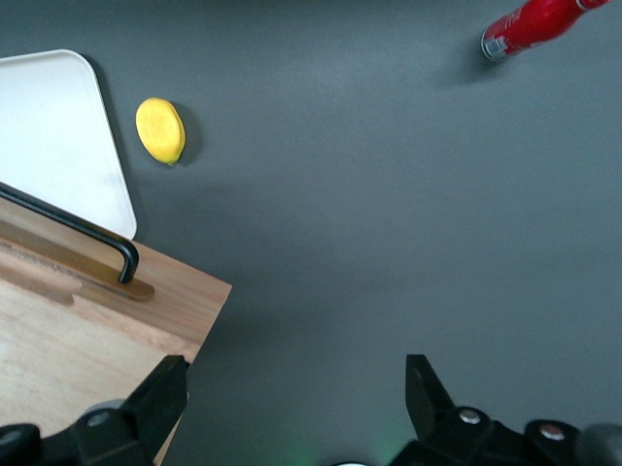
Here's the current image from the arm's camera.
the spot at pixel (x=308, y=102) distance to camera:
53 cm
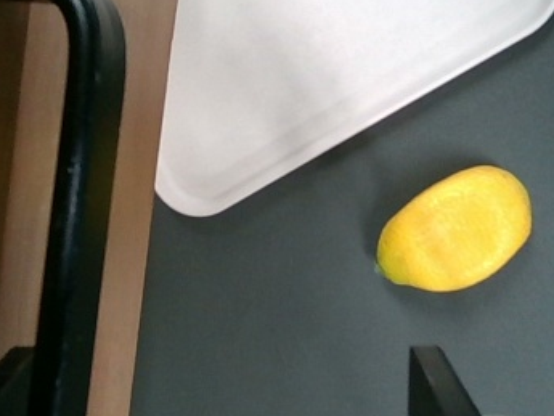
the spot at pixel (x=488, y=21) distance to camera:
34 cm
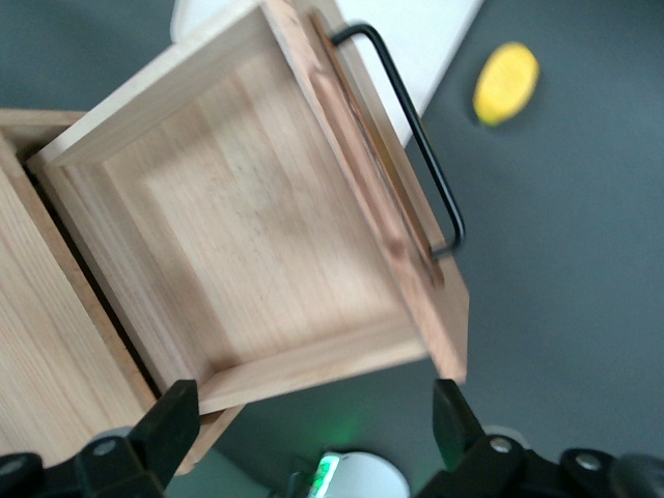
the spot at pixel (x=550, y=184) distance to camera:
48 cm
